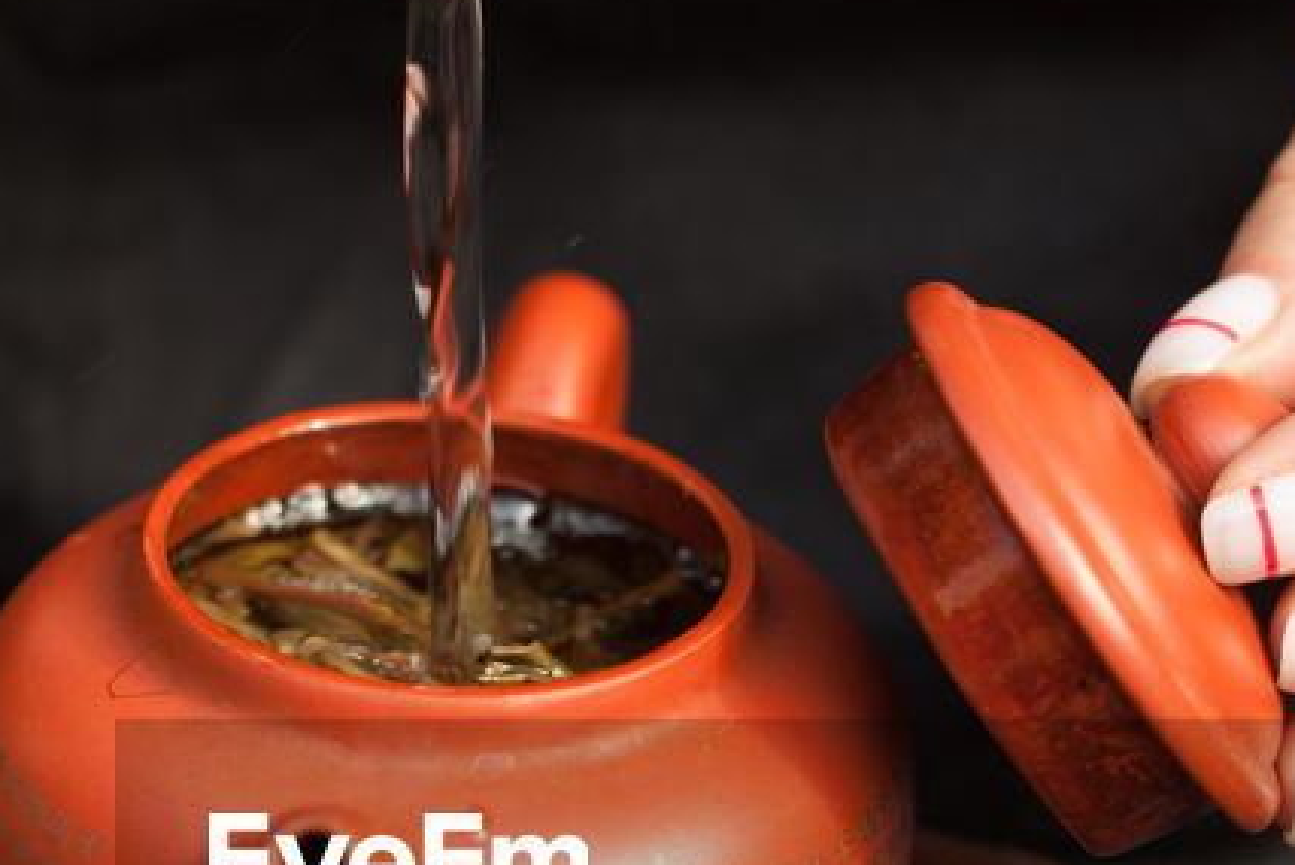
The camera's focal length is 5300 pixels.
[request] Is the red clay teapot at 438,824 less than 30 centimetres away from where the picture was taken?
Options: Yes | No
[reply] No
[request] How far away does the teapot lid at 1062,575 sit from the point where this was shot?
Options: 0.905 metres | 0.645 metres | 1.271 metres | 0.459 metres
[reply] 0.459 metres
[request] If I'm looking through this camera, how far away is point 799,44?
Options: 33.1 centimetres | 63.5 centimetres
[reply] 63.5 centimetres
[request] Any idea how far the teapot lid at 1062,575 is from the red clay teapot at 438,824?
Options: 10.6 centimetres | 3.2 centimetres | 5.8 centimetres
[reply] 5.8 centimetres
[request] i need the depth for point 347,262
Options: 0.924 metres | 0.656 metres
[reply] 0.656 metres
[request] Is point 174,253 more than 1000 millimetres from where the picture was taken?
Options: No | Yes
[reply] No
